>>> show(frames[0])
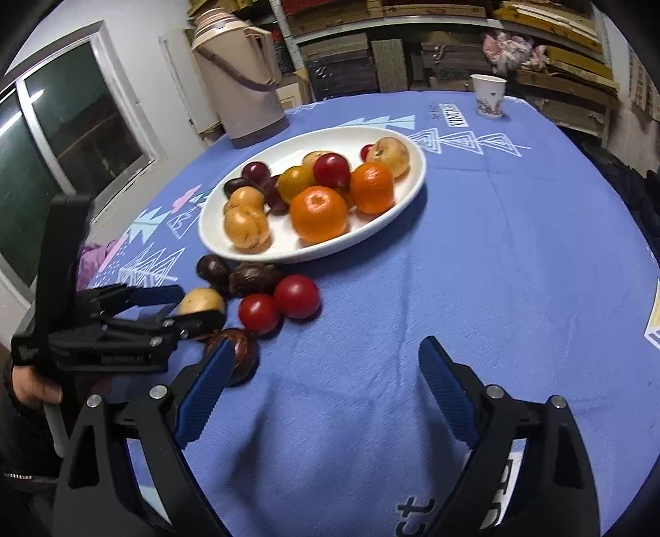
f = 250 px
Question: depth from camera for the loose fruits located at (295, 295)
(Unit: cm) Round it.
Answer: 17

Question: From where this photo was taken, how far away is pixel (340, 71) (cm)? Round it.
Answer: 110

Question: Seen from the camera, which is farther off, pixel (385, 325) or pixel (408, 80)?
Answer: pixel (408, 80)

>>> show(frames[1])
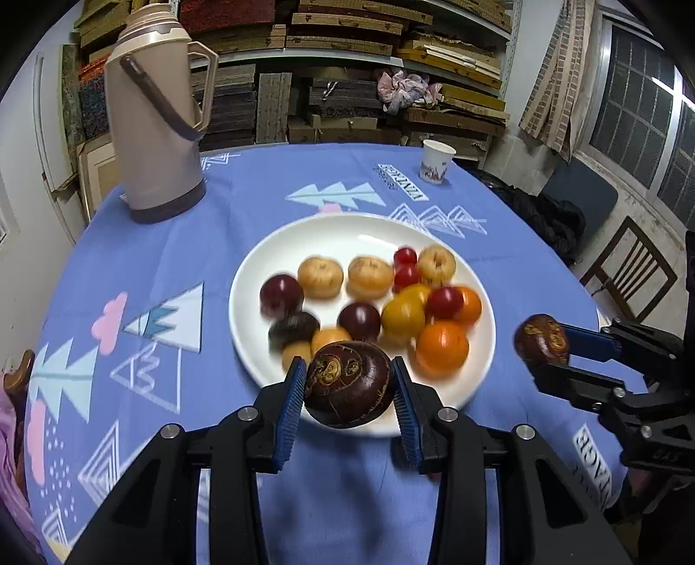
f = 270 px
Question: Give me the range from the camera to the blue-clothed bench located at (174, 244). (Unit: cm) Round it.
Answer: 32

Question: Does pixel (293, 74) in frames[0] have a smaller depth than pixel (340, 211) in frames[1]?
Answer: Nope

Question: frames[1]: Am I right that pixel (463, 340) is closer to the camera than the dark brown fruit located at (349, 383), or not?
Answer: Nope

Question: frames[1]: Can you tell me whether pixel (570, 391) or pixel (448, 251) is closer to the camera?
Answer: pixel (570, 391)

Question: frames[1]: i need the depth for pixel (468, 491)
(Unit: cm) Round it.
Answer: 5

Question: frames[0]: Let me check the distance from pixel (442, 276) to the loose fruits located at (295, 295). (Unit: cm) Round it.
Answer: 11

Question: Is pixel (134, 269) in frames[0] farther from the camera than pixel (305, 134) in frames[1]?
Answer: Nope

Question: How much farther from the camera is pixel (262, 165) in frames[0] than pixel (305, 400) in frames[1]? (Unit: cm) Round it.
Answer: 18

